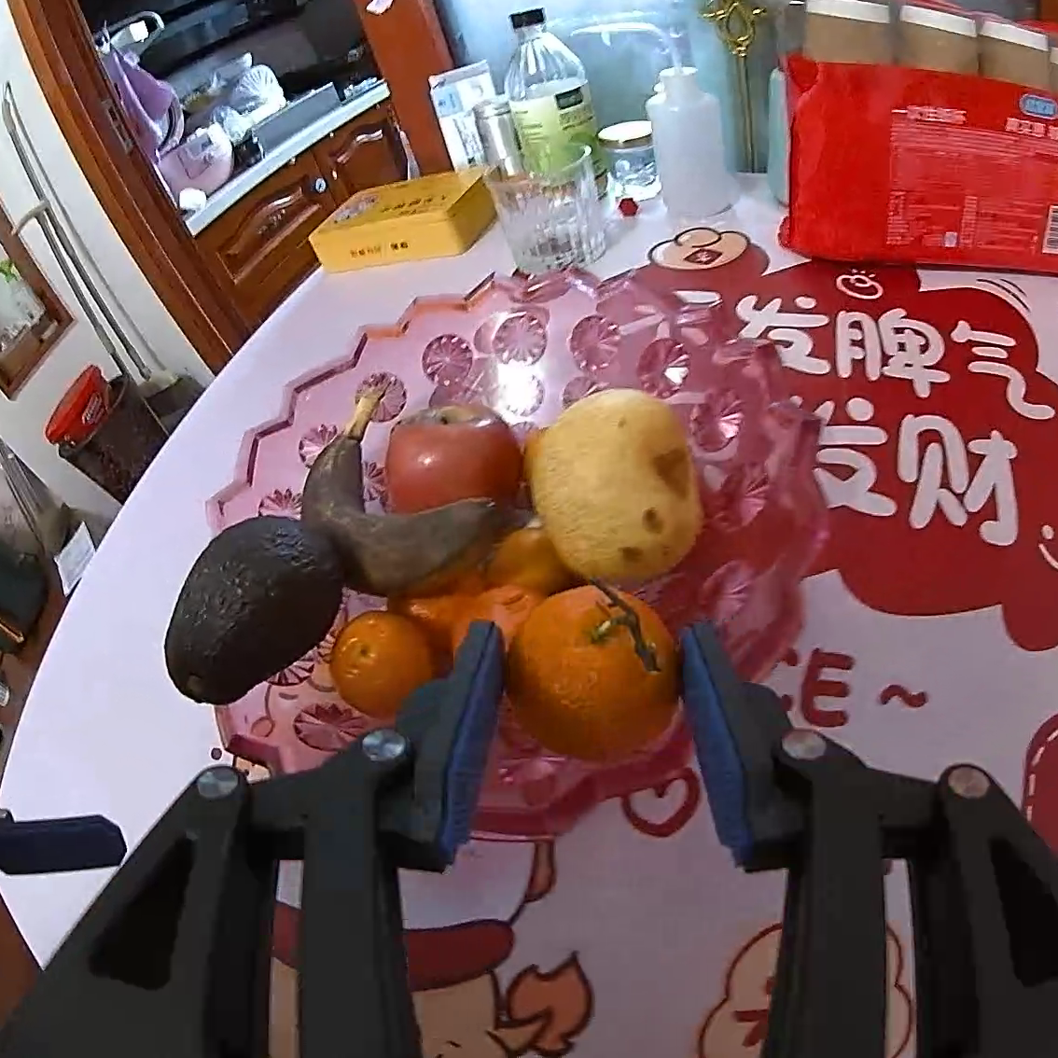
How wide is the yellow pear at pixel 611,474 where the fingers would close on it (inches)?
2.4in
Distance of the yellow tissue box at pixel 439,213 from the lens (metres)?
0.449m
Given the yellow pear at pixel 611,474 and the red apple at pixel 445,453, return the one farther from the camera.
The red apple
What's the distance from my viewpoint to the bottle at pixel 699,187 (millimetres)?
424mm
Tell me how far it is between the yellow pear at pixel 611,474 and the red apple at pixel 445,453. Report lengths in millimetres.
92mm
